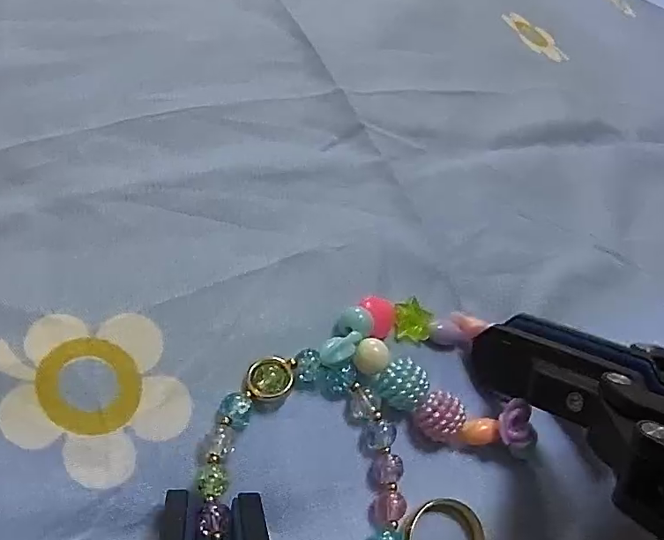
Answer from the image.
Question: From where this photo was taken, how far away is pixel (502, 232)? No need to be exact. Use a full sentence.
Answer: Seen from the camera, pixel (502, 232) lies at a depth of 8 in.

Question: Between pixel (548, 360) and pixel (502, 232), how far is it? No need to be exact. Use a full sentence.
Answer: The Euclidean distance from pixel (502, 232) to pixel (548, 360) measures 3 in.

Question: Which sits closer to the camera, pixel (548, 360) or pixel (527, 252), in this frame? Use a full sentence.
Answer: From the camera's viewpoint, the closer of pixel (548, 360) and pixel (527, 252) is pixel (548, 360).

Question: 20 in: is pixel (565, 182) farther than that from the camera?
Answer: No.

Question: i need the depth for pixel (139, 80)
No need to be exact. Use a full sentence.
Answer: The estimated depth of pixel (139, 80) from the camera is 7 in.

